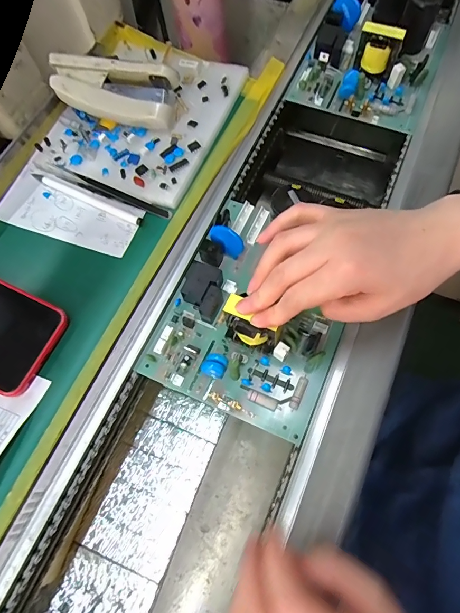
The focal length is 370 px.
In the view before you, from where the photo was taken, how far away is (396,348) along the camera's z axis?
27.6 centimetres

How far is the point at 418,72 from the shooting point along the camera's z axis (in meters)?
0.401

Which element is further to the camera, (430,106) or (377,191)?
(377,191)

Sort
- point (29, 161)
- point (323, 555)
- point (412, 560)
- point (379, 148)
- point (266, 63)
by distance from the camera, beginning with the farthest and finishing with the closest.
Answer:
1. point (379, 148)
2. point (266, 63)
3. point (29, 161)
4. point (412, 560)
5. point (323, 555)

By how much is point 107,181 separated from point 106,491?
296 mm

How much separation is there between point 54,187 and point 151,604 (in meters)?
0.395

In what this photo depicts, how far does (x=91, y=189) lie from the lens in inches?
14.53

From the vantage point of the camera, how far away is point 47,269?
0.340m

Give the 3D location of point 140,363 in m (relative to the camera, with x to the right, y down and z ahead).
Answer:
(-0.073, 0.047, 0.308)

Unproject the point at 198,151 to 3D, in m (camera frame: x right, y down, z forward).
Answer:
(-0.029, -0.147, 0.365)

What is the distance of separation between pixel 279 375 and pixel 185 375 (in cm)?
7.6

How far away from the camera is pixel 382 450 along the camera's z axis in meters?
0.412

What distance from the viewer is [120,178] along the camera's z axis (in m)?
0.364

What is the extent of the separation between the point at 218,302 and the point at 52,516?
0.202 meters

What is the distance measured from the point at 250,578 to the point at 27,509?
16.3cm

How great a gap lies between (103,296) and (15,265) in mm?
89

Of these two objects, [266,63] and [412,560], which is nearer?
[412,560]

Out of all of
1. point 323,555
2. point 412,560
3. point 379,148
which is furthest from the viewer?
point 379,148

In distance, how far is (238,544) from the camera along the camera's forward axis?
0.340 m

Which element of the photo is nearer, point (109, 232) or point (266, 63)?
point (109, 232)

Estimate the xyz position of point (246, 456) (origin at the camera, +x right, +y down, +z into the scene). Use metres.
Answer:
(0.017, 0.152, 0.373)

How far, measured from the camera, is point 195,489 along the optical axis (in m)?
0.354

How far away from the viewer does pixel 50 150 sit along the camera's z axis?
38.0 cm
